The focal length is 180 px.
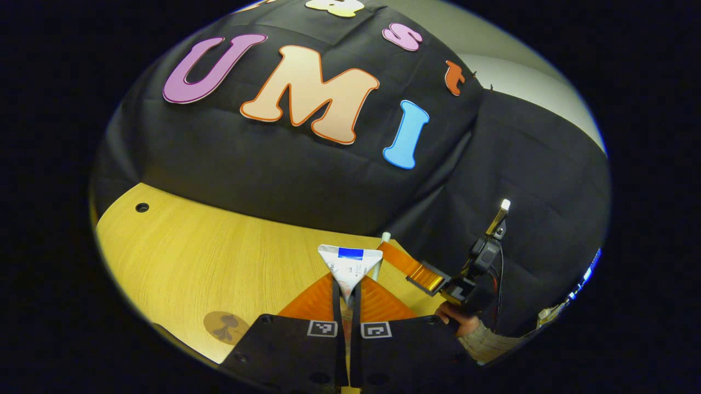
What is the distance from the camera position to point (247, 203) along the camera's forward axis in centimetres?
47.2

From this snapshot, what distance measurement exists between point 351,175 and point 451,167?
0.55m

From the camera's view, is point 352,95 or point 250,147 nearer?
point 250,147

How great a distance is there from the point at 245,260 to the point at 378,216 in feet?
1.72

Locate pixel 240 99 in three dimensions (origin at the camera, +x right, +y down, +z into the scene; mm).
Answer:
(-296, -312, 321)

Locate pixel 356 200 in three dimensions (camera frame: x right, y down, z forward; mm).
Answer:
(19, -8, 627)

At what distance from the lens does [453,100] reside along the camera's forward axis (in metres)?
0.62

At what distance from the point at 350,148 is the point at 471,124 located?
30.11 inches

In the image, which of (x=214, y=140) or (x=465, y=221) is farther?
(x=465, y=221)

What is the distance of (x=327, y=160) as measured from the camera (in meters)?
0.52

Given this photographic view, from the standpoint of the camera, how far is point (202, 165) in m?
0.36

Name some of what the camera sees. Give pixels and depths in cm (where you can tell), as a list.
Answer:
- toothpaste (350,267): 12.8 cm
- coaster (225,326)

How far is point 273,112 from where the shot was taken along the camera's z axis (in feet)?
1.26

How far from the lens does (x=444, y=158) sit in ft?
2.41

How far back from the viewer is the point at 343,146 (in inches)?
20.68

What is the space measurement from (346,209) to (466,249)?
60.8cm

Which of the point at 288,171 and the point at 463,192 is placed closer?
the point at 288,171

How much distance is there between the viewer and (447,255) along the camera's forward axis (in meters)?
0.74
